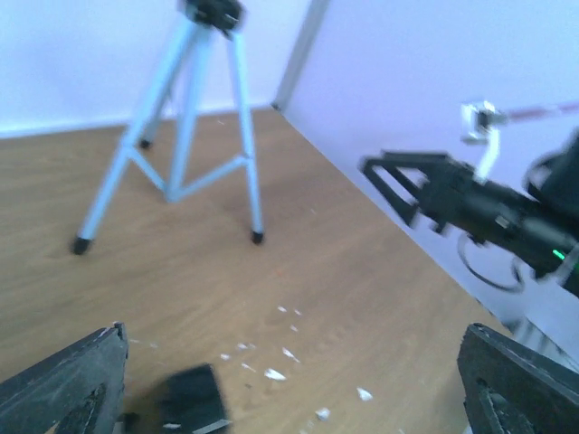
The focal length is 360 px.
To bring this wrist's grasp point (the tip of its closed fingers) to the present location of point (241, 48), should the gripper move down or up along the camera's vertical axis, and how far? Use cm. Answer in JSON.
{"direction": "up", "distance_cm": 21.3}

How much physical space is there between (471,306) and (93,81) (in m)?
0.754

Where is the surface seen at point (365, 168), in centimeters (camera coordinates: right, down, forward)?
(7.6, -5.1, 35.0)

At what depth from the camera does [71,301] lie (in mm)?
394

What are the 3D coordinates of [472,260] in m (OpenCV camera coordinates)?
(0.353, 0.077, 0.675)

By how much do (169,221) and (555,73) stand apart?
60.3 cm

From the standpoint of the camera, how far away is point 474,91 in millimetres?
592

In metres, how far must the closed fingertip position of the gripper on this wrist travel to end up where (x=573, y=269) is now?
0.320

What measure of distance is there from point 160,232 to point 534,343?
0.669 m

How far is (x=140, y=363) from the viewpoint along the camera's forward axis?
377 millimetres

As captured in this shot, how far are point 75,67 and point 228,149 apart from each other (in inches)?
10.88

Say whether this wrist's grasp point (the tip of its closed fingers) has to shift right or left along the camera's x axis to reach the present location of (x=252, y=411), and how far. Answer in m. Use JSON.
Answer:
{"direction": "left", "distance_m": 0.039}

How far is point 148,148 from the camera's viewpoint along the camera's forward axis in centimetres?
61.0

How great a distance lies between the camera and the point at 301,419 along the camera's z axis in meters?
0.399

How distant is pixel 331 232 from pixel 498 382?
1.836 feet

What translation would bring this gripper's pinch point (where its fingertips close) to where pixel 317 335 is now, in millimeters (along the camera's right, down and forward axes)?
(38, 122, 385)

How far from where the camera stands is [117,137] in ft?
1.963

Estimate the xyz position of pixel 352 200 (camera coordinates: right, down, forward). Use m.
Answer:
(0.131, -0.042, 0.727)

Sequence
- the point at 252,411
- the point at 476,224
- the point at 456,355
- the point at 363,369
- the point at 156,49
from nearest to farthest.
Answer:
the point at 476,224 → the point at 252,411 → the point at 363,369 → the point at 456,355 → the point at 156,49

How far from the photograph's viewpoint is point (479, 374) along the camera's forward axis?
8.4cm

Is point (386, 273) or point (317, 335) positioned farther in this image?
point (386, 273)

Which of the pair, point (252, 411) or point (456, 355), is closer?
point (252, 411)

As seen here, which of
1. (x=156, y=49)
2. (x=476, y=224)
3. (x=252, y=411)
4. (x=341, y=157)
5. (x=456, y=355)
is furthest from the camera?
(x=341, y=157)

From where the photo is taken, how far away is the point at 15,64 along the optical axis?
0.481m

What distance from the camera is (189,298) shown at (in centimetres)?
44.9

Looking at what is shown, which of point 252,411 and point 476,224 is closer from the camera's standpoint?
point 476,224

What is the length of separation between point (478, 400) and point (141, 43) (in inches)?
25.92
